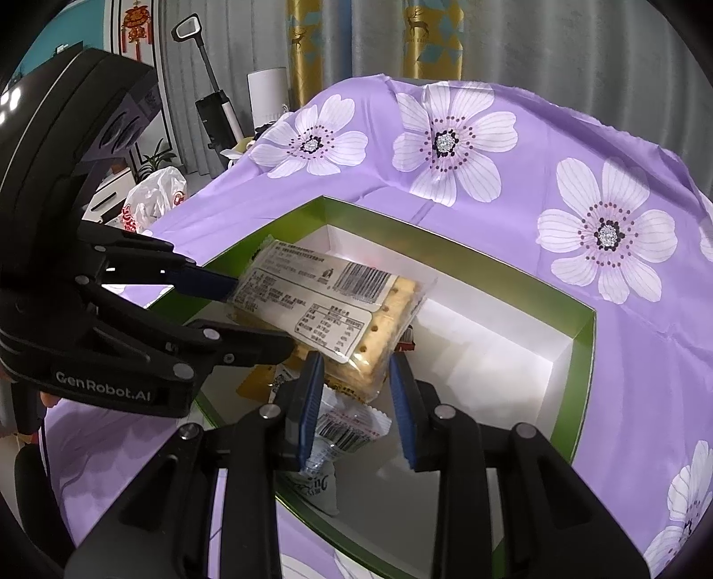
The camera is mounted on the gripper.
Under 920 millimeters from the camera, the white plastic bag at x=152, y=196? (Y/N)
Y
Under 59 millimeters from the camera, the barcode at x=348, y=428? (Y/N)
N
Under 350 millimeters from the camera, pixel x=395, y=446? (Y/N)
Y
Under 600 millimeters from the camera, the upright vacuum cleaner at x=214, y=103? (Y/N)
N
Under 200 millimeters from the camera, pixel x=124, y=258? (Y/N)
Y
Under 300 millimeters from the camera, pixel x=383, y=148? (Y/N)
N
